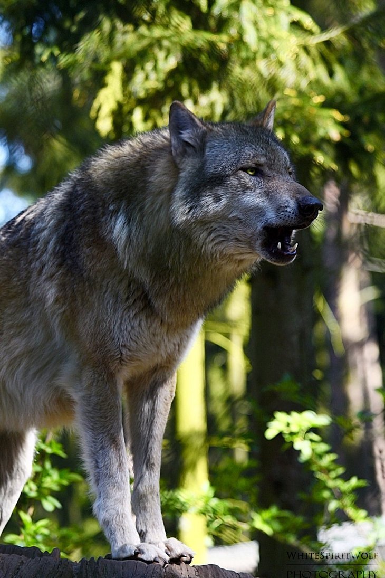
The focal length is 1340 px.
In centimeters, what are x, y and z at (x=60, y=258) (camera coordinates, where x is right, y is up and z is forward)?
(-82, 19, 826)

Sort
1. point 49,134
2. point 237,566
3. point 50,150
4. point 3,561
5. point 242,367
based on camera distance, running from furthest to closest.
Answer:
point 242,367
point 237,566
point 50,150
point 49,134
point 3,561

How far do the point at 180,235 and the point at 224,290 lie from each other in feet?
2.16

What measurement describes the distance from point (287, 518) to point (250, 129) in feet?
15.3

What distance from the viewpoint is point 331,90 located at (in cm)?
1317

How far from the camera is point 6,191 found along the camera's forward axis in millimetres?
22906

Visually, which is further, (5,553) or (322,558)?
(322,558)

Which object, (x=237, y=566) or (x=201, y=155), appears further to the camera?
(x=237, y=566)

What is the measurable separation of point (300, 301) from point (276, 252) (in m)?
6.57

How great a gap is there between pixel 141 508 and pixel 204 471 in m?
6.43

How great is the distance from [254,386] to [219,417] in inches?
423

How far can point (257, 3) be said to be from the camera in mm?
11594

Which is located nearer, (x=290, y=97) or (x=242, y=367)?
(x=290, y=97)

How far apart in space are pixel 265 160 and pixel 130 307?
1.24 metres

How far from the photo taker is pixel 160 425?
8.49 meters

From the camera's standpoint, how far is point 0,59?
1408cm

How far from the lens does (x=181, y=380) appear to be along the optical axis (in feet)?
46.0

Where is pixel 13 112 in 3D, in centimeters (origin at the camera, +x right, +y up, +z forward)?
(-150, 148, 1121)

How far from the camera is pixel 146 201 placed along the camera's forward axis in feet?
27.1

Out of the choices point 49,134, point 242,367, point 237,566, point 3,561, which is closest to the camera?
point 3,561

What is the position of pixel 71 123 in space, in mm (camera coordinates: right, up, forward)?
(-1211, 1659, 13430)

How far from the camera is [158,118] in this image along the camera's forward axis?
12.8 m

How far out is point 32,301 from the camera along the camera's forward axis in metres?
8.59
